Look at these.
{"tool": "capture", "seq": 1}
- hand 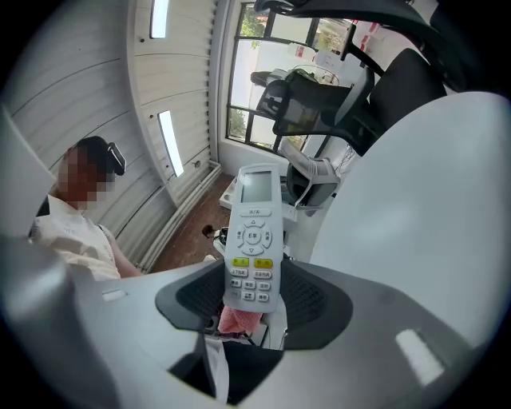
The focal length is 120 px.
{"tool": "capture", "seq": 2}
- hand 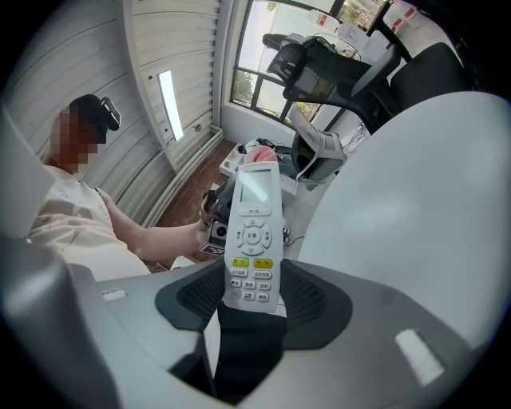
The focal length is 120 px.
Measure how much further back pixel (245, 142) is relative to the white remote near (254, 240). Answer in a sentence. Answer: The range offset of pixel (245, 142) beyond the white remote near (254, 240) is 12.6ft.
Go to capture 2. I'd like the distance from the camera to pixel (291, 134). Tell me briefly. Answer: The image puts pixel (291, 134) at a depth of 10.0ft.
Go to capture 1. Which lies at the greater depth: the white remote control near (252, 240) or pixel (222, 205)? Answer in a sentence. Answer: Of the white remote control near (252, 240) and pixel (222, 205), the one with the larger depth is pixel (222, 205).
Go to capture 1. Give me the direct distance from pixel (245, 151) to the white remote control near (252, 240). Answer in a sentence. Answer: The distance from pixel (245, 151) to the white remote control near (252, 240) is 12.8ft.
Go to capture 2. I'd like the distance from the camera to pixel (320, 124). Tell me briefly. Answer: The distance between the lens and pixel (320, 124) is 8.2ft.
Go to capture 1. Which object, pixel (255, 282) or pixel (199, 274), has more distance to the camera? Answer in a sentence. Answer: Looking at pixel (255, 282) and pixel (199, 274), the one further back is pixel (255, 282).
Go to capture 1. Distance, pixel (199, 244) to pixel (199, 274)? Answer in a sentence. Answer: The vector from pixel (199, 244) to pixel (199, 274) has a length of 10.9ft.
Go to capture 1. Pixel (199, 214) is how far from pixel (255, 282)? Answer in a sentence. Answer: The segment joining pixel (255, 282) and pixel (199, 214) has a length of 12.1ft.
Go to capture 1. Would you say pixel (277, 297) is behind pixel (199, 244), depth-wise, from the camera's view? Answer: No
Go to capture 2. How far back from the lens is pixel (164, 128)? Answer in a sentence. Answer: The distance from the camera to pixel (164, 128) comes out to 6.4ft.
